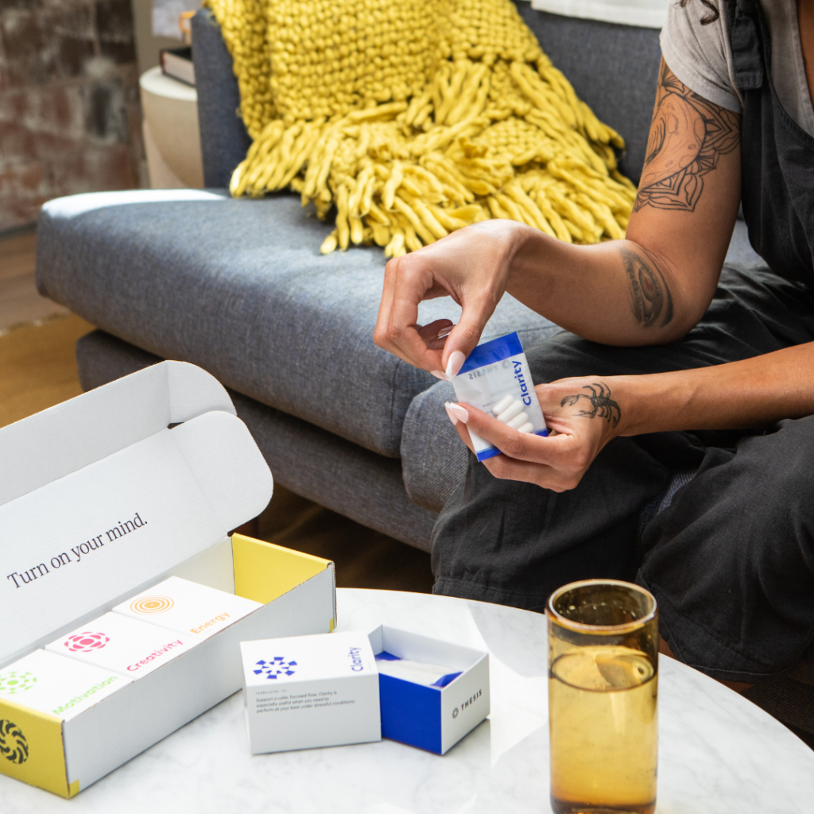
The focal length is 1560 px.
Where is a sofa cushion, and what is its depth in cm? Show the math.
Position in the image: (244, 300)
Opposite edges: (40, 222), (537, 340)
Span in pixels = √((537 − 40)² + (340 − 222)²) = 511 px
Actual span ≈ 72.2 cm
Depth = focal length × actual span / span in pixels = 1560 × 72.2 / 511 = 220.4 cm
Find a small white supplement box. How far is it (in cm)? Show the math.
Position in the image: (310, 691)
Opposite edges: (243, 698), (377, 686)
Span in pixels = √((377 − 243)² + (698 − 686)²) = 135 px
Actual span ≈ 10.3 cm
Depth = focal length × actual span / span in pixels = 1560 × 10.3 / 135 = 119.0 cm
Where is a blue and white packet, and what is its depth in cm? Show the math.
Position in the image: (498, 383)
Opposite edges: (493, 339), (501, 453)
Span in pixels = √((501 − 493)² + (453 − 339)²) = 114 px
Actual span ≈ 9.8 cm
Depth = focal length × actual span / span in pixels = 1560 × 9.8 / 114 = 134.1 cm
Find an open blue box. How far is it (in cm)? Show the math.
Position in the image: (431, 703)
Opposite edges: (383, 626), (463, 735)
Span in pixels = √((463 − 383)² + (735 − 626)²) = 135 px
Actual span ≈ 10.4 cm
Depth = focal length × actual span / span in pixels = 1560 × 10.4 / 135 = 120.2 cm
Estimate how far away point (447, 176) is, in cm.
228.9
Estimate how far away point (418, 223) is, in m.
2.194
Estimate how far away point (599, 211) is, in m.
2.268
